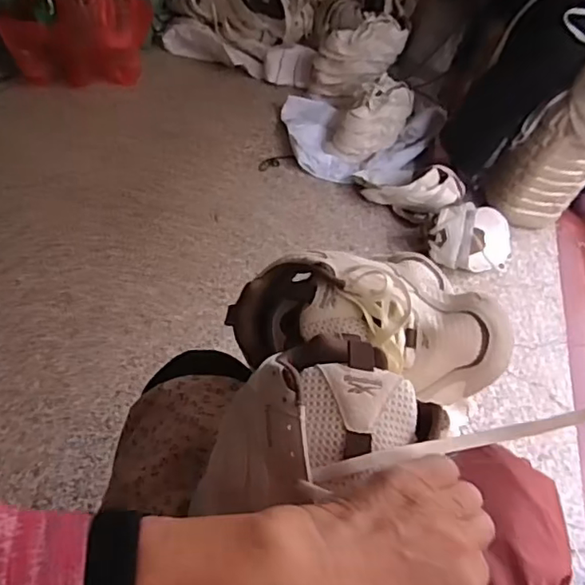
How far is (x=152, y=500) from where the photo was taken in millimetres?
403

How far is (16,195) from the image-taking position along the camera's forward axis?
122.4cm

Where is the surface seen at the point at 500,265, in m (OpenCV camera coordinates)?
(0.476, -0.054, 1.408)

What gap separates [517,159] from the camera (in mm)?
1453

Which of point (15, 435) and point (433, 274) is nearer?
point (433, 274)

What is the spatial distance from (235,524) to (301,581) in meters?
0.04

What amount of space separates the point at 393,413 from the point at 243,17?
70.02 inches

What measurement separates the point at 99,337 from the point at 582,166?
1.14 metres

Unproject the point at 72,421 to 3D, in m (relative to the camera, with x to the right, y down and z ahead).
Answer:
(-0.390, 0.229, 0.906)

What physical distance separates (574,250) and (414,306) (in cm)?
121.4

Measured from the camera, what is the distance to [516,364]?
1.22m

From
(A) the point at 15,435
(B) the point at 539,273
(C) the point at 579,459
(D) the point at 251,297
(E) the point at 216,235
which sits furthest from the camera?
(B) the point at 539,273

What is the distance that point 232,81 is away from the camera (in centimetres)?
176.6

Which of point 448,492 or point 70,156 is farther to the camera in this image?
point 70,156

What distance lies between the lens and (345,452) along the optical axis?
32.4 centimetres

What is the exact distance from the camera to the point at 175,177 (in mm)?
1401

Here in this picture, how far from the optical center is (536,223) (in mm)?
1550

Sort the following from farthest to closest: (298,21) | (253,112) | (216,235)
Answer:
(298,21) → (253,112) → (216,235)

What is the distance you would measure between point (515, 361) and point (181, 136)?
102.1 centimetres

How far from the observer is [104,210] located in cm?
126.1

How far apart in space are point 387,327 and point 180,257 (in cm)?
85.5

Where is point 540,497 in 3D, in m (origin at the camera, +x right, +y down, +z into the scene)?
(0.220, 0.189, 0.521)

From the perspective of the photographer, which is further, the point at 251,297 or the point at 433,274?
the point at 433,274
